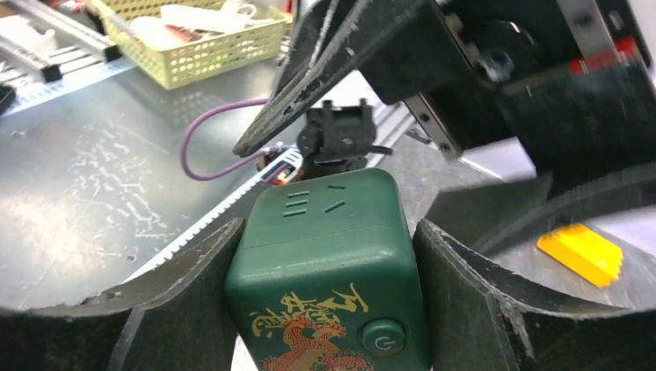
| point (x=328, y=289) or point (x=473, y=228) in front | Point (x=328, y=289). |
| farther-by point (x=531, y=104) vs point (x=630, y=354) | 10.3 cm. |
| sensor-to-point (x=567, y=212) distance | 14.7 cm. |
| deeper of point (x=438, y=303) and point (x=138, y=54) | Point (x=138, y=54). |
| real distance point (x=438, y=303) to point (x=567, y=212) | 7.5 cm. |
